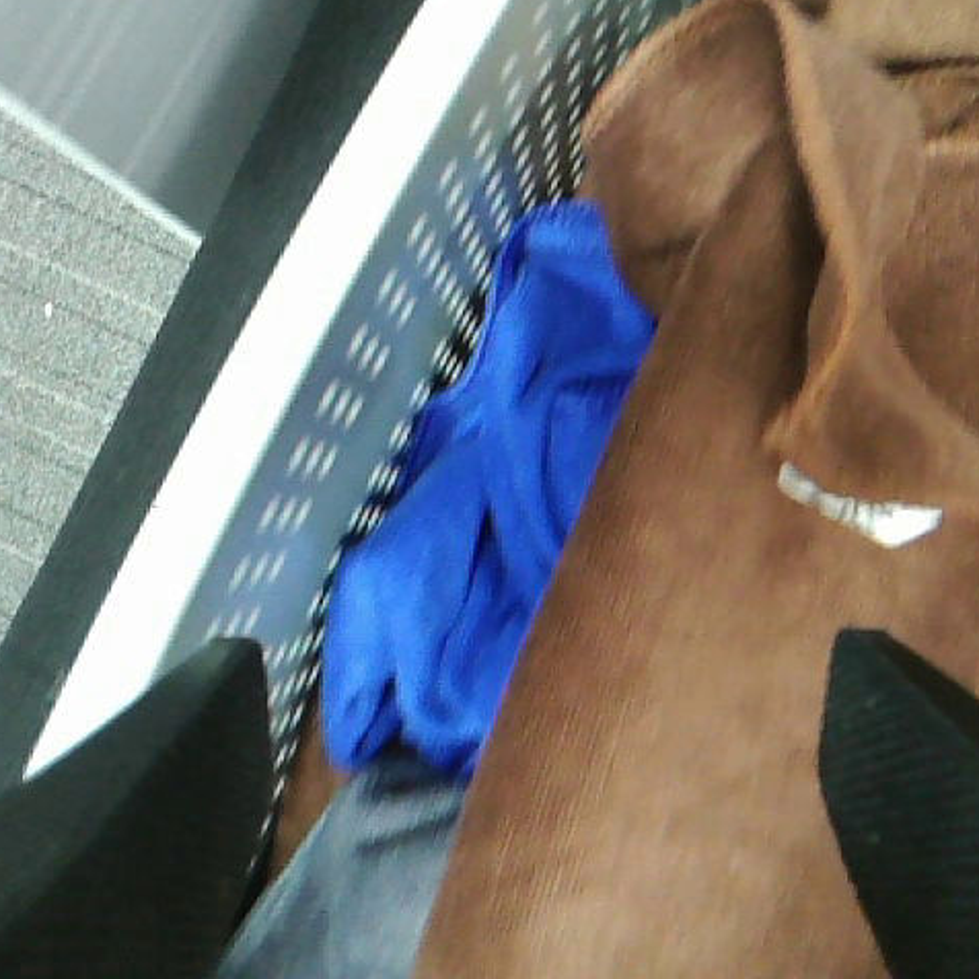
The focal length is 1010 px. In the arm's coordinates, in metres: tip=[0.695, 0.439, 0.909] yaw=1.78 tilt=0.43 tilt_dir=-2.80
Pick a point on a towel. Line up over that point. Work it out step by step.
Towel: pixel (774, 611)
Going straight down, the gripper lands at: (556, 629)
Gap right in the image ≈ 0.043 m
Gap up in the image ≈ 0.003 m
Image right, in the arm's axes = (cos(yaw), sin(yaw)) = (cos(1.78), sin(1.78)) = (-0.208, 0.978)
Image up, in the arm's axes = (-sin(yaw), cos(yaw)) = (-0.978, -0.208)
Move = gap right · image right + gap up · image up = 0.043 · (-0.208, 0.978) + 0.003 · (-0.978, -0.208) = (-0.012, 0.041) m
New position = tip + move = (0.695, 0.439) + (-0.012, 0.041) = (0.683, 0.480) m
Length of the move = √((-0.012)² + 0.041²) = 0.043 m
Lined up before moving (within 0.02 m)? 0.043 ≥ 0.02, so no
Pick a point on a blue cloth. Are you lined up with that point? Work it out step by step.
Blue cloth: pixel (488, 509)
Going straight down, the gripper lands at: (556, 629)
Gap right in the image ≈ -0.017 m
Gap up in the image ≈ 0.022 m
Image right, in the arm's axes = (cos(yaw), sin(yaw)) = (cos(1.78), sin(1.78)) = (-0.208, 0.978)
Image up, in the arm's axes = (-sin(yaw), cos(yaw)) = (-0.978, -0.208)
Move = gap right · image right + gap up · image up = -0.017 · (-0.208, 0.978) + 0.022 · (-0.978, -0.208) = (-0.018, -0.021) m
New position = tip + move = (0.695, 0.439) + (-0.018, -0.021) = (0.677, 0.418) m
Length of the move = √((-0.018)² + (-0.021)²) = 0.028 m
Lined up (within 0.02 m)? 0.028 ≥ 0.02, so no
